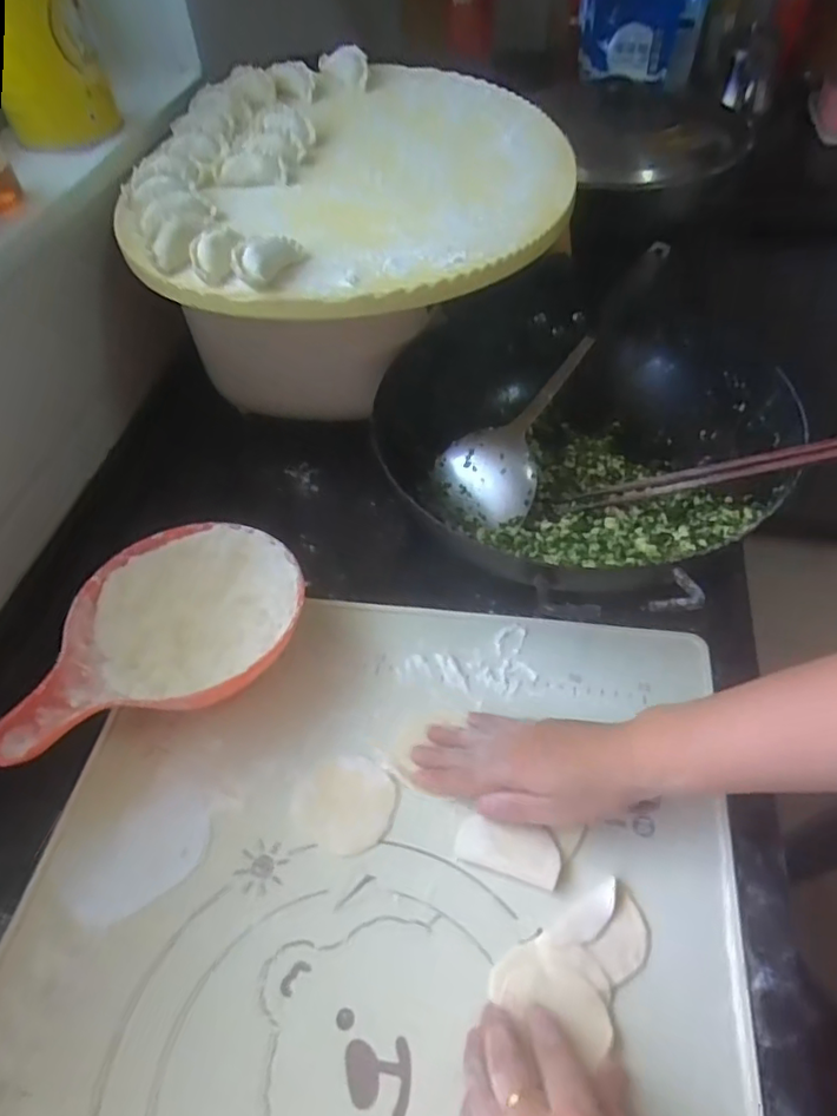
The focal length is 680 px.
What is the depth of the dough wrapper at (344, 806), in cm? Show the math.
Endpoints: (291, 806), (396, 806)
Physical size ≈ 7.1 cm
Size in pixels = 396 - 291 = 105 px
Depth = focal length · physical size / size in pixels = 680 · 7.1 / 105 = 46.0 cm
